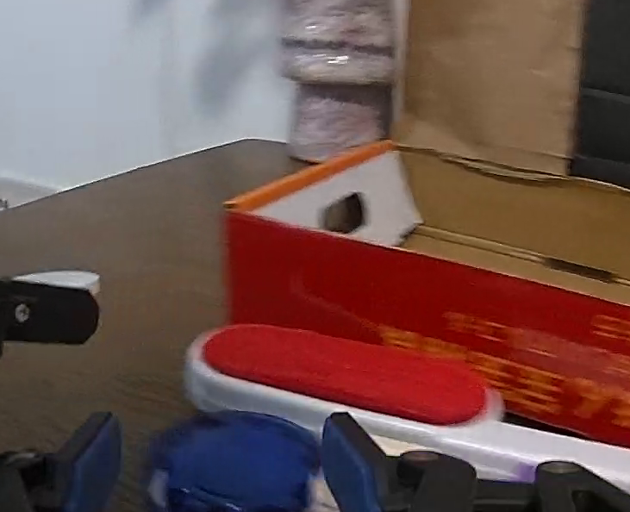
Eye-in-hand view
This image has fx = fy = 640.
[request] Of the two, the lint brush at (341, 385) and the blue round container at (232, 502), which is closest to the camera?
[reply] blue round container
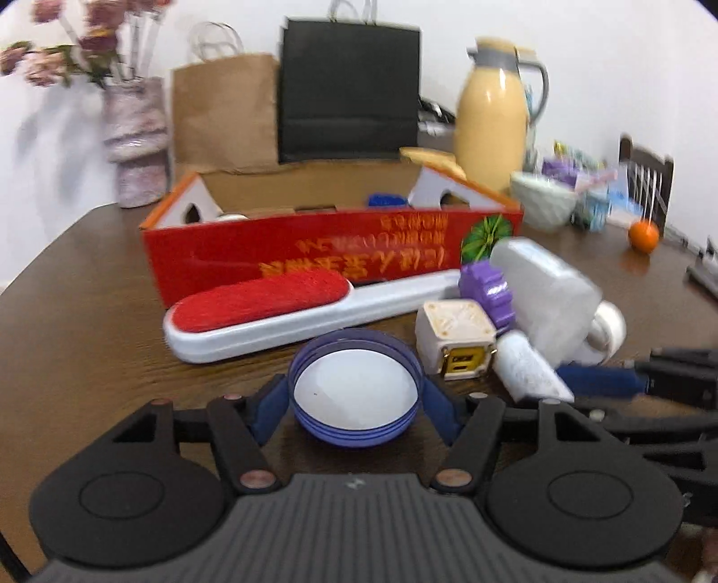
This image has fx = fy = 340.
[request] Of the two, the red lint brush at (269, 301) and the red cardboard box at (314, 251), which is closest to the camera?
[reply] red lint brush
